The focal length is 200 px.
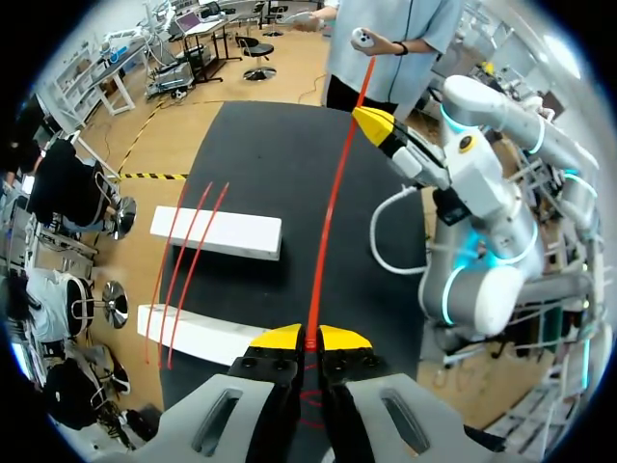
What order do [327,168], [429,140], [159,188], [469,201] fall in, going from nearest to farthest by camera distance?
[469,201], [327,168], [159,188], [429,140]

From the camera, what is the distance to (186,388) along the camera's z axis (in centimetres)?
33.5

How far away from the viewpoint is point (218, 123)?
0.540 metres

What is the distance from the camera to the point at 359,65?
55.7 centimetres

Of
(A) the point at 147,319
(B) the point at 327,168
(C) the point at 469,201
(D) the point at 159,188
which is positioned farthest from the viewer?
(D) the point at 159,188

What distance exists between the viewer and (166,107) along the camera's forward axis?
147.6 centimetres

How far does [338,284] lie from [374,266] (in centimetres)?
10.1

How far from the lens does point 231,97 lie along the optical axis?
1.571 metres

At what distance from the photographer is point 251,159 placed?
0.517 metres

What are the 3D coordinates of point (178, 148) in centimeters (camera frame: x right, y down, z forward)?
(-115.8, -77.9, 135.9)

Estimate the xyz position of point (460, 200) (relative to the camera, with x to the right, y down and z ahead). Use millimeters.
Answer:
(170, -44, 189)

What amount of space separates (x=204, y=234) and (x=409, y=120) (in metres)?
2.306

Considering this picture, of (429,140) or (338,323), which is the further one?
(429,140)

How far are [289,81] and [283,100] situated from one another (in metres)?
0.400

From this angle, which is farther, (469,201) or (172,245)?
(172,245)

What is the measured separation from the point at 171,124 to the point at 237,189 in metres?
1.815

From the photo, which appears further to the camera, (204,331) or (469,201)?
(204,331)

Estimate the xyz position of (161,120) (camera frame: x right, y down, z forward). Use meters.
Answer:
(-1.587, -1.239, 1.423)

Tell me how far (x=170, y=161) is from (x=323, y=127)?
57.68 inches

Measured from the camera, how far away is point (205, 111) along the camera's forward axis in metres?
1.494

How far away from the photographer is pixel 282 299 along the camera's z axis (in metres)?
0.436

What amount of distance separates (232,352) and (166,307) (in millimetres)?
150

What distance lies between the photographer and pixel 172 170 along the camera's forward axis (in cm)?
130.3
